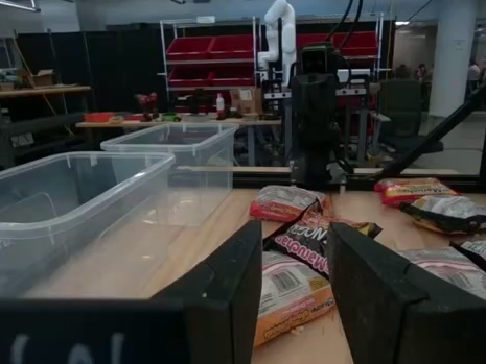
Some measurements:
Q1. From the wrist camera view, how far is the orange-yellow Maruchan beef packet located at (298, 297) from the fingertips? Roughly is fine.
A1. That's about 26 centimetres.

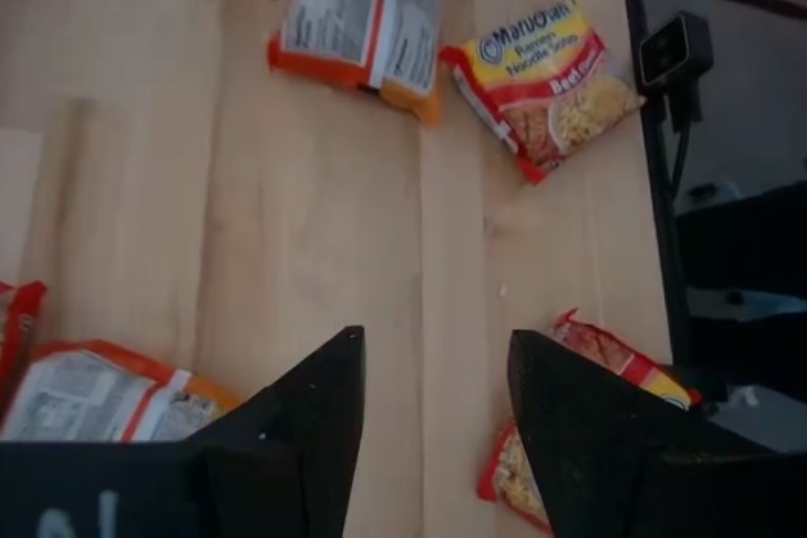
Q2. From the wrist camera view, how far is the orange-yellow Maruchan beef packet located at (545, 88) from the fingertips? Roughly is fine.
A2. That's about 30 centimetres.

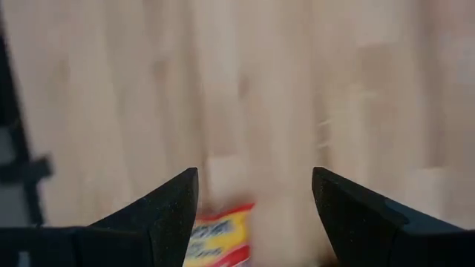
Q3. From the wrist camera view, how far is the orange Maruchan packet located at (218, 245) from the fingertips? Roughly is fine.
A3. That's about 17 centimetres.

